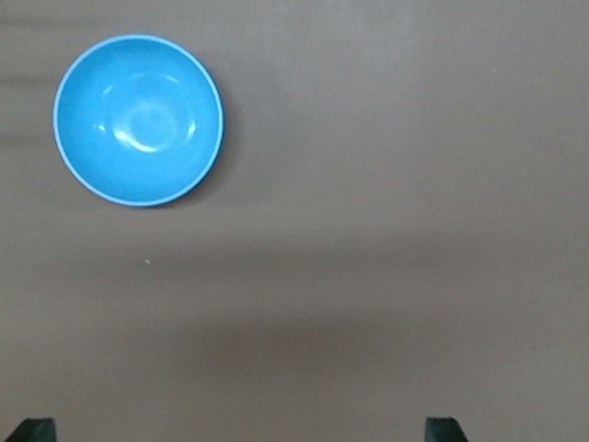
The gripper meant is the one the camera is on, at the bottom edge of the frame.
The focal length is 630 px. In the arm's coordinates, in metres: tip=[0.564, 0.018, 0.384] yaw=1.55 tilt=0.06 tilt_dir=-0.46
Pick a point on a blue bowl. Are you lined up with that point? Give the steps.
Blue bowl: pixel (139, 118)
Where the gripper would land: (282, 202)
Offset right in the picture ≈ -0.123 m
Offset up in the picture ≈ 0.076 m
Picture right, in the arm's axes = (cos(yaw), sin(yaw)) = (cos(1.55), sin(1.55)) = (0.021, 1.000)
Picture up, in the arm's axes = (-sin(yaw), cos(yaw)) = (-1.000, 0.021)
Move = offset right × picture right + offset up × picture up = -0.123 × (0.021, 1.000) + 0.076 × (-1.000, 0.021) = (-0.079, -0.121) m
Goal = tip + move = (0.564, 0.018) + (-0.079, -0.121) = (0.485, -0.103) m
Length of the move = √((-0.079)² + (-0.121)²) = 0.145 m
Lined up (within 0.02 m)? 0.145 ≥ 0.02, so no
